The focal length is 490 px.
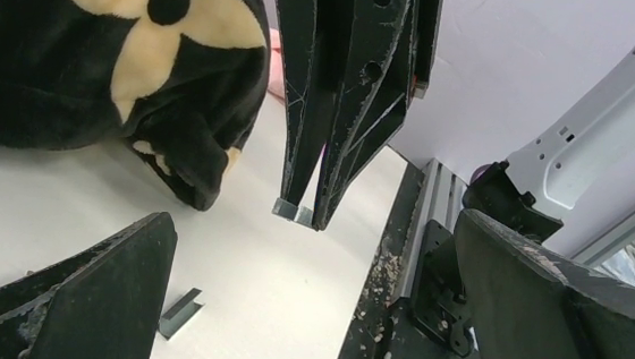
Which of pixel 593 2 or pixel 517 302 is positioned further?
pixel 593 2

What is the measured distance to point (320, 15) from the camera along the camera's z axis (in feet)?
0.666

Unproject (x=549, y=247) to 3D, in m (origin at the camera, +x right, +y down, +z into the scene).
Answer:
(0.394, 0.115, 0.833)

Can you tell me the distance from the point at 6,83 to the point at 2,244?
0.098 metres

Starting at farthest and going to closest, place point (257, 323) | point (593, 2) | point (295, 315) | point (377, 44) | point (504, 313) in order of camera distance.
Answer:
1. point (593, 2)
2. point (295, 315)
3. point (257, 323)
4. point (377, 44)
5. point (504, 313)

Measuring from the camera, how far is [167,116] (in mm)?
373

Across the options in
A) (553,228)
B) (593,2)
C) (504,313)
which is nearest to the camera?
(504,313)

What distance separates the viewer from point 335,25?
0.709 ft

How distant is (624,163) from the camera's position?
739 mm

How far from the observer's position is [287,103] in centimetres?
22.4

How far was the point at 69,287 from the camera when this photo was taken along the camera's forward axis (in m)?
0.088

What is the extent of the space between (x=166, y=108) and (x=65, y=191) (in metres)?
0.093

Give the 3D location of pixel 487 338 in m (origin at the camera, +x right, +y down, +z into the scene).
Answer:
(0.042, 0.039, 0.121)

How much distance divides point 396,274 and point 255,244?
0.181 metres

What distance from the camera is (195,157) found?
1.196 feet

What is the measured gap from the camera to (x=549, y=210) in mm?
456

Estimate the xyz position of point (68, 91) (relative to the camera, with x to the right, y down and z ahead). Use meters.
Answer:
(-0.159, -0.057, 0.311)

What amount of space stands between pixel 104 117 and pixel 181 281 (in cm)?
12.7

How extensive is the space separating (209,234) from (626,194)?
67.3 centimetres

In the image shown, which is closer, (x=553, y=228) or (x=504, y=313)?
(x=504, y=313)

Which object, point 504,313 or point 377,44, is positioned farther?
point 377,44

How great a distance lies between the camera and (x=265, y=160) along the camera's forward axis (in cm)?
52.7

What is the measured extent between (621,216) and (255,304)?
66.3 cm
